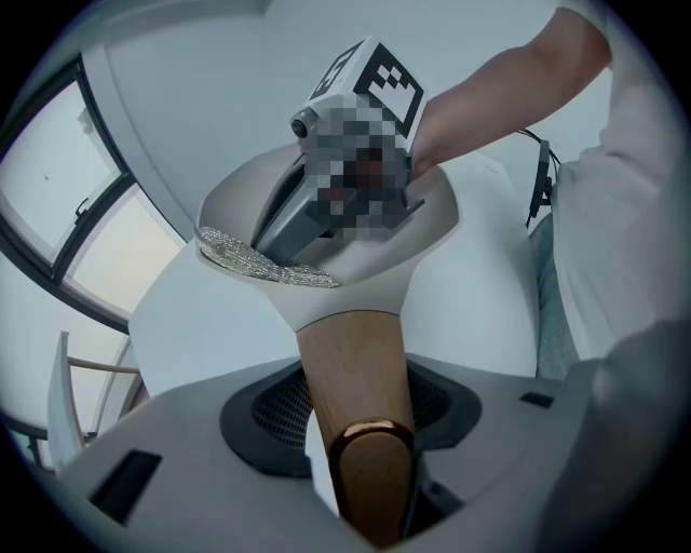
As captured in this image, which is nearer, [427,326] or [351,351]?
[351,351]

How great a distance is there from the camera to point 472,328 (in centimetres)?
17.2

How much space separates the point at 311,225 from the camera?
0.363ft

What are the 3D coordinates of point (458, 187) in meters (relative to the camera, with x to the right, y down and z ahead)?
(0.273, -0.216, 0.334)

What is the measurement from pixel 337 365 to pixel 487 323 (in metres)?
0.21

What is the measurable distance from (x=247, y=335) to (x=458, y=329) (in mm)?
251

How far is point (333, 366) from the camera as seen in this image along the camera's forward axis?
0.258 ft

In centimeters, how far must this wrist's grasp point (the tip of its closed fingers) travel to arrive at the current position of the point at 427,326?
11.0

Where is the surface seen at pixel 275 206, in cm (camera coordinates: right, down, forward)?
(-6.3, -5.8, 12.9)

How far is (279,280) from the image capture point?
12.2 cm

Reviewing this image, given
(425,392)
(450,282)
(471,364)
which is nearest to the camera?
(425,392)

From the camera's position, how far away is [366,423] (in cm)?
6.3

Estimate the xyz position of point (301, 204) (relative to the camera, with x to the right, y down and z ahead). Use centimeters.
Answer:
(-3.0, -4.4, 9.8)

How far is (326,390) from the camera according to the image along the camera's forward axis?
0.07m

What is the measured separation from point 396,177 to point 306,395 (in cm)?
16.5

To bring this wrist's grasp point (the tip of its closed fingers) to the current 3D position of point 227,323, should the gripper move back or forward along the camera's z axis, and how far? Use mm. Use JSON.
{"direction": "forward", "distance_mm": 60}

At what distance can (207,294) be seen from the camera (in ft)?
0.62

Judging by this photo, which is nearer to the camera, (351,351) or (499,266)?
(351,351)

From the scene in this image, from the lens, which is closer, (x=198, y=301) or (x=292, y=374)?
(x=292, y=374)

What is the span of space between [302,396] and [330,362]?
1.56 inches

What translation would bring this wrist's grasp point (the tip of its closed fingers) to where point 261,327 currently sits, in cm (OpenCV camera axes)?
(-10.6, 0.8, 5.8)

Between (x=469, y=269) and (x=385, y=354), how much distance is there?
8.56 inches

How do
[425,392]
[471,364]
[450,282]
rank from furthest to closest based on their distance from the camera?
[450,282]
[471,364]
[425,392]

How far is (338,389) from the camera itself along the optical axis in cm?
7.3

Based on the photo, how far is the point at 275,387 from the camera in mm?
65

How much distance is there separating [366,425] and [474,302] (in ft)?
0.69

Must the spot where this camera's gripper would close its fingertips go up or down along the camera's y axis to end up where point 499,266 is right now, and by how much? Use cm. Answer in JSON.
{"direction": "up", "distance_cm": 6.6}
